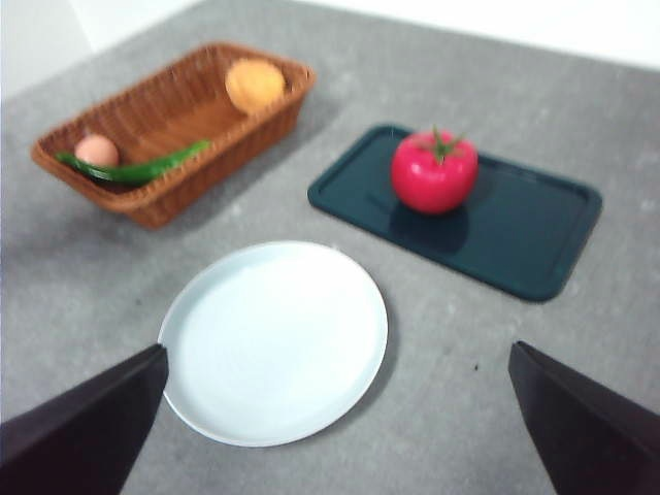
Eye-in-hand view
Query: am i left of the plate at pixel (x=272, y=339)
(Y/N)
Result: N.
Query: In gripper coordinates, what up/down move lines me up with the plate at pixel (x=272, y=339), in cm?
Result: It's 13.9 cm down in the gripper's frame.
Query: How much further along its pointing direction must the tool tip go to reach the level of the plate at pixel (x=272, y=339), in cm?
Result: Close to 22.6 cm.
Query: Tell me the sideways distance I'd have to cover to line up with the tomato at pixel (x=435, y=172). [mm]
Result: It's 88 mm right.
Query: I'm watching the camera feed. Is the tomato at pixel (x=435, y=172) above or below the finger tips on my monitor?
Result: In the 2D image, the tomato at pixel (x=435, y=172) is above the finger tips.
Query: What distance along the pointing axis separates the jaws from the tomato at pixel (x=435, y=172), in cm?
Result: 31.1 cm more.
